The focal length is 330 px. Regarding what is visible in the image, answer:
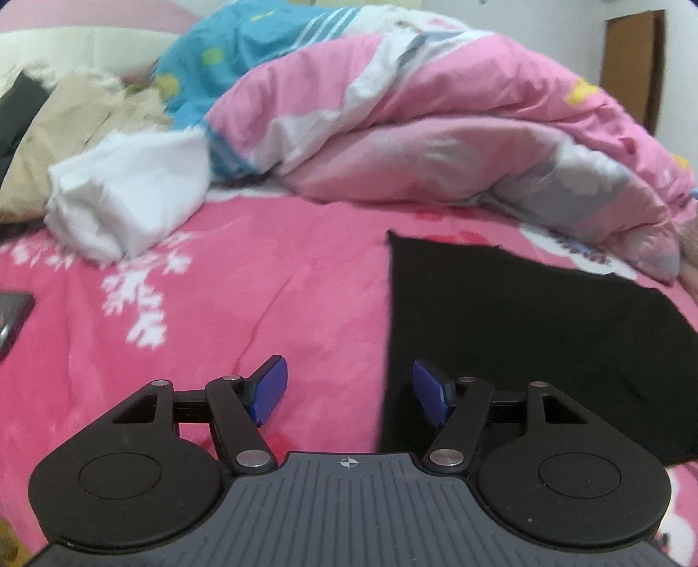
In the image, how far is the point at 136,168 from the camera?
27.0cm

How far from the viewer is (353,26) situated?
525 mm

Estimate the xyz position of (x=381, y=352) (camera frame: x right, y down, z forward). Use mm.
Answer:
(19, 37, 189)

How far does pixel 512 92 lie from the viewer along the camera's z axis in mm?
366

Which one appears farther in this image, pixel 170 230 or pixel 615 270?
pixel 615 270

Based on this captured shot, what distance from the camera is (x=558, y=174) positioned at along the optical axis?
0.40 m

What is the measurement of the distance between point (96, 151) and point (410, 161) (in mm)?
378

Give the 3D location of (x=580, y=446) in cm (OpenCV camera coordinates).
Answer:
(5.3, 3.6, 5.5)

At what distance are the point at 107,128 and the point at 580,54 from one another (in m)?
2.96

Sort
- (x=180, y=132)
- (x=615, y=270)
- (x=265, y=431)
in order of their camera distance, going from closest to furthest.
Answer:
(x=265, y=431), (x=180, y=132), (x=615, y=270)

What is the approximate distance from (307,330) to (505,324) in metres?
0.15

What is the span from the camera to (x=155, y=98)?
37.1cm

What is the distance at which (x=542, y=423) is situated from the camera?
0.221 feet

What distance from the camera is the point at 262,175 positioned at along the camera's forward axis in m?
0.45

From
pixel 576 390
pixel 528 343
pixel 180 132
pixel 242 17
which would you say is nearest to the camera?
pixel 576 390

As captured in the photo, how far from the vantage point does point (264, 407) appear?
0.355 feet

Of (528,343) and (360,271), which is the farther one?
(360,271)

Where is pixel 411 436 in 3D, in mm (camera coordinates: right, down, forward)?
(30, 70, 143)

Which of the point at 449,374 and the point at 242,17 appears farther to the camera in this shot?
the point at 242,17

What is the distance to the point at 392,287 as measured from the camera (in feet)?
0.83

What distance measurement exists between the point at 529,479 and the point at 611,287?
40.0 cm

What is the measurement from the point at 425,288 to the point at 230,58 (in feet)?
1.94

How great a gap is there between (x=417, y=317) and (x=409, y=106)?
0.30 metres
